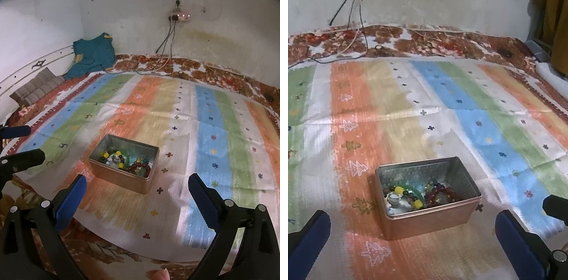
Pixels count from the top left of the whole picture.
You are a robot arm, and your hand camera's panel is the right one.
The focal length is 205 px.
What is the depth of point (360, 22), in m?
0.921
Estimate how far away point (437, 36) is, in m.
0.980
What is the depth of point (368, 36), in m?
0.890
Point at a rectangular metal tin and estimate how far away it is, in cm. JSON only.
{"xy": [432, 223], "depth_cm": 28.0}
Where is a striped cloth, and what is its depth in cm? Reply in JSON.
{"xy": [355, 123], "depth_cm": 46.3}
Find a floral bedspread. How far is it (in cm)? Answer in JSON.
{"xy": [415, 39], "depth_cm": 93.1}
